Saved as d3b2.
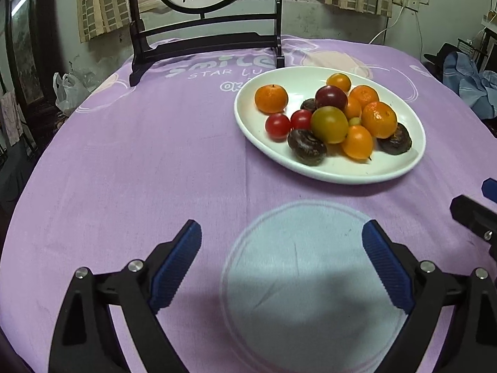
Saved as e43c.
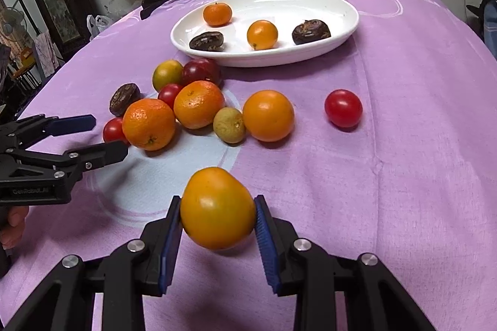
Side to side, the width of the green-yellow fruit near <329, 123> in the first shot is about 0.040 m.
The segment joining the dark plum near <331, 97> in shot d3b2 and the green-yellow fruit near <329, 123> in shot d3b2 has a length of 0.044 m.
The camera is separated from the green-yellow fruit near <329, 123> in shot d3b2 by 0.206 m.
